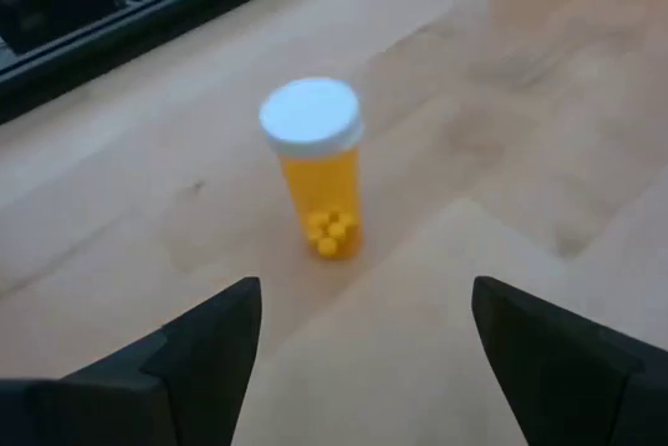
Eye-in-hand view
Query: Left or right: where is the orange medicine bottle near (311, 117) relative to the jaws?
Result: left
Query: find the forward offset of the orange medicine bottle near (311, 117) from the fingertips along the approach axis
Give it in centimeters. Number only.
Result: 1.2
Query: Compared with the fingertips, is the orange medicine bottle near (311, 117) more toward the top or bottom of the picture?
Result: top
